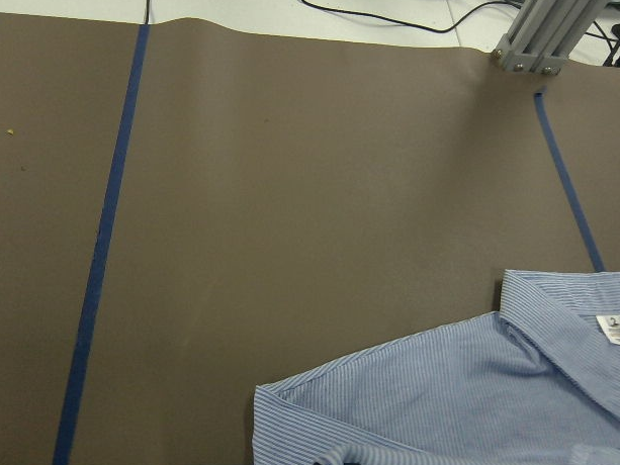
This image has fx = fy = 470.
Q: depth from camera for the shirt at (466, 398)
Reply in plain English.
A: Maybe 12.7 inches.
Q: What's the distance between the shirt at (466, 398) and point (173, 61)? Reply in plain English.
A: Just about 15.0 inches.
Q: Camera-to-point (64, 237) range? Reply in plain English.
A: The depth is 13.4 inches.
